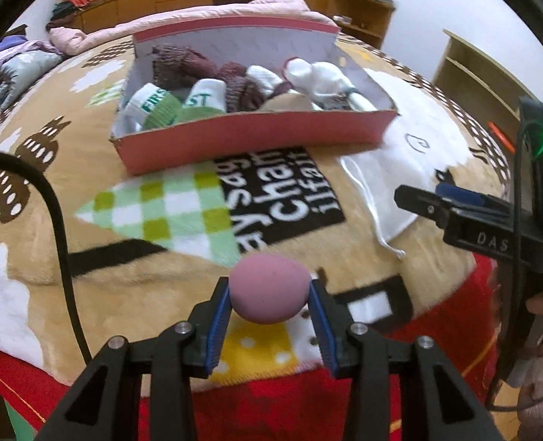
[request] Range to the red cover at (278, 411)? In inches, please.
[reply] approx. 4.5 inches
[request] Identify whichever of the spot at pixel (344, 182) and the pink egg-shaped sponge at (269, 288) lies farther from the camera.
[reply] the spot at pixel (344, 182)
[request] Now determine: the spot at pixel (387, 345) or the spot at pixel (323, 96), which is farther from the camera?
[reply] the spot at pixel (323, 96)
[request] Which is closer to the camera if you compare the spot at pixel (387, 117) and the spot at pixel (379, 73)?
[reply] the spot at pixel (387, 117)
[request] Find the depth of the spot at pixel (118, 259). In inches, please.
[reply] approx. 5.6 inches
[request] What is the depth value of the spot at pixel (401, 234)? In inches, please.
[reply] approx. 7.5 inches
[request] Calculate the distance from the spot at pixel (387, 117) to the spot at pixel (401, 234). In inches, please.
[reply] approx. 4.9 inches
